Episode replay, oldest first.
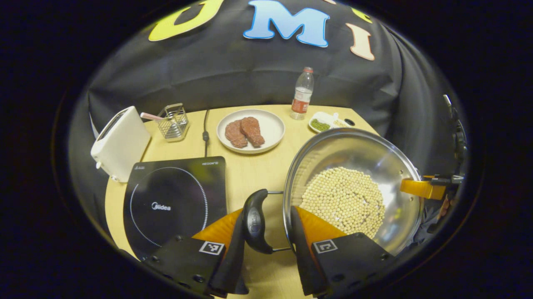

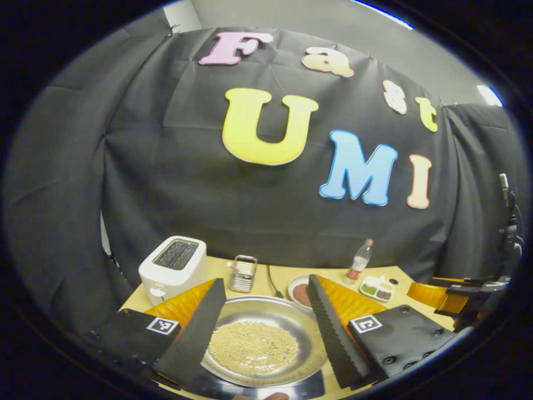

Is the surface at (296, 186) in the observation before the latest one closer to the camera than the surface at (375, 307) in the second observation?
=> No.
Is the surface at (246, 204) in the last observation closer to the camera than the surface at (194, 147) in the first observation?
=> No.
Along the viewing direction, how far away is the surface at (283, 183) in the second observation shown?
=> 597 mm.
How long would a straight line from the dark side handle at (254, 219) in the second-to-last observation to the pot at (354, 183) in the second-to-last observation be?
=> 209 mm.
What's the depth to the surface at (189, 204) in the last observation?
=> 614 mm.
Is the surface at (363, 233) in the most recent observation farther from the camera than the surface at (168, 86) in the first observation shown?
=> Yes.
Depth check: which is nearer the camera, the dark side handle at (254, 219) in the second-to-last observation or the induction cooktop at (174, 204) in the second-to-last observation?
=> The dark side handle.
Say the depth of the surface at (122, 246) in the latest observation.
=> 648 mm.
